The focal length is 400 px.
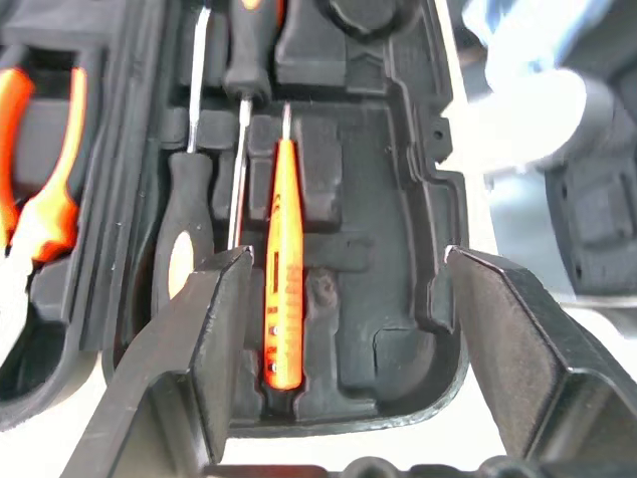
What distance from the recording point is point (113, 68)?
0.180 metres

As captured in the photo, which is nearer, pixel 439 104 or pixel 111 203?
pixel 111 203

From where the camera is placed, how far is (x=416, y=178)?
0.180 metres

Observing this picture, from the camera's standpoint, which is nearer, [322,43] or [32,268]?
[32,268]

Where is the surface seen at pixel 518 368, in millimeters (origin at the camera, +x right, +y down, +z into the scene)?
(38, 24, 74)

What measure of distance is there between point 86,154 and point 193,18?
93 mm

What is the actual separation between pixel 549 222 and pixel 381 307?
0.312m

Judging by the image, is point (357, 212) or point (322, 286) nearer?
point (322, 286)

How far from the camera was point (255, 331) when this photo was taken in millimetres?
160

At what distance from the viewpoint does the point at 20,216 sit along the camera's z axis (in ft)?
0.530

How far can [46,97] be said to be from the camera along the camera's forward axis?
7.32 inches

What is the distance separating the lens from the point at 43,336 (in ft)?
0.487

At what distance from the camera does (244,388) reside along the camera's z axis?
0.147 m

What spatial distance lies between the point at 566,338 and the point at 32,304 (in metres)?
0.171

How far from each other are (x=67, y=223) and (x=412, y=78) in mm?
168

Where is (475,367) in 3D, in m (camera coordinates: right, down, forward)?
(0.050, 0.040, 0.124)

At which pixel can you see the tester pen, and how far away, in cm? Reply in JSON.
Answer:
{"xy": [282, 259], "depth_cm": 15.9}

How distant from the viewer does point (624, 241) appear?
30.9cm
